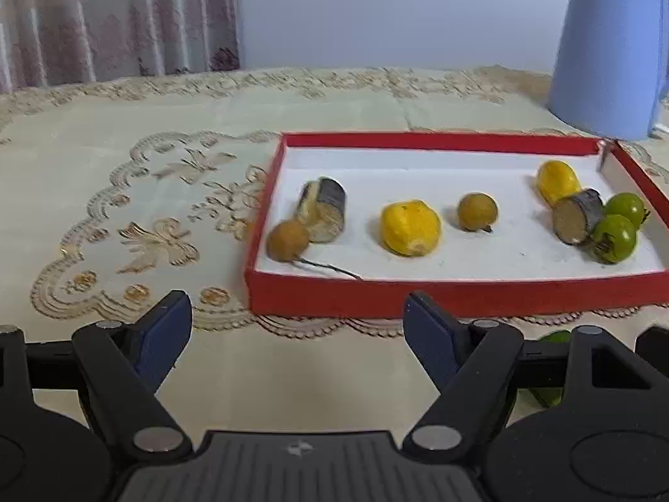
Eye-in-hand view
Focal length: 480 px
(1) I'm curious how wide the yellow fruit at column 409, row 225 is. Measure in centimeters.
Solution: Around 4.2 cm
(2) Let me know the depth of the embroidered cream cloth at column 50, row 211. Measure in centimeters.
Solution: Around 37.8 cm
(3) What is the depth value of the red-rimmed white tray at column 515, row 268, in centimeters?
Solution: Around 29.9 cm
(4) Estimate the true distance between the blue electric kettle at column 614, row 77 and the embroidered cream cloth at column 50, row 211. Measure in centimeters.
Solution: Around 61.3 cm
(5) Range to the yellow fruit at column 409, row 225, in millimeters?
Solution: Around 307 mm
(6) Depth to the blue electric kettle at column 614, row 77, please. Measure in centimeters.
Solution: Around 45.9 cm
